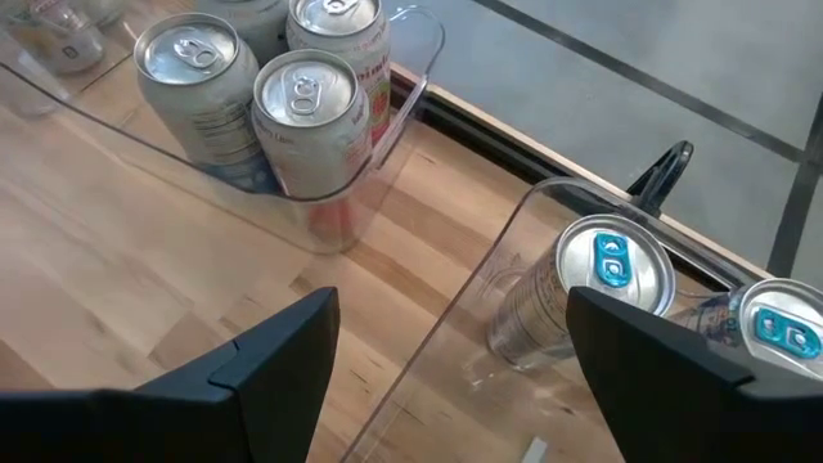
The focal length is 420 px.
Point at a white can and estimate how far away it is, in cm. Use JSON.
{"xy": [310, 97], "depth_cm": 21.9}
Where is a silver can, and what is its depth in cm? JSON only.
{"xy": [607, 256], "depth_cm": 18.2}
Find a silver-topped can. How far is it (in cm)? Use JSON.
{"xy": [761, 319], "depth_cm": 17.4}
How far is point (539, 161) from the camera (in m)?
0.351
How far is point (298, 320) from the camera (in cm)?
8.2
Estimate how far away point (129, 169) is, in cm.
33.4
